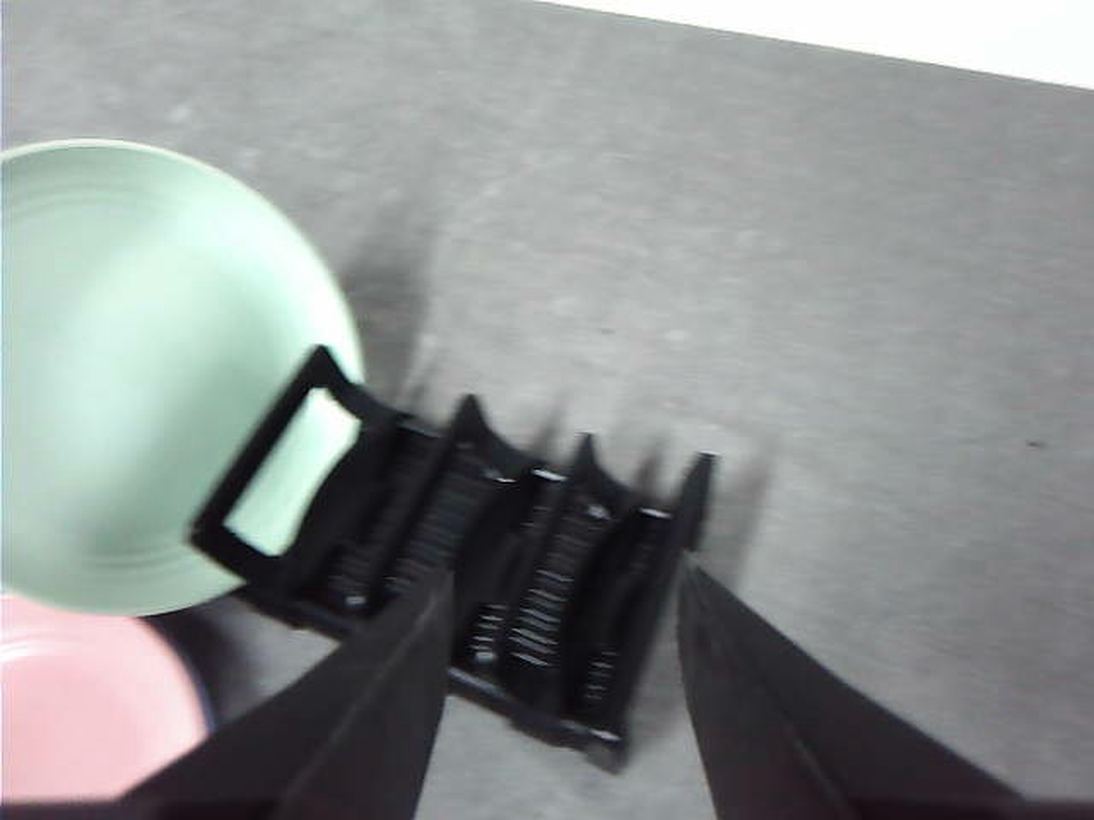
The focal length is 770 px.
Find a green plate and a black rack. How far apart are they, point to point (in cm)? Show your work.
Green plate: pixel (164, 298), depth: about 35.6 cm
Black rack: pixel (423, 496), depth: about 31.7 cm
Gap in the image plane: about 15.2 cm
Depth gap = 35.6 - 31.7 = 3.9 cm
Straight-line distance = sqrt(gap in the image plane^2 + depth gap^2) = sqrt(15.2^2 + 3.9^2) = 15.7 cm
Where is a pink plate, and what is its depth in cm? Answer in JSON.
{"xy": [99, 699], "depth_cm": 34.6}
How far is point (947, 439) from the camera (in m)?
0.387
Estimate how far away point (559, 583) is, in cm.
34.7
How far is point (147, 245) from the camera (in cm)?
35.0
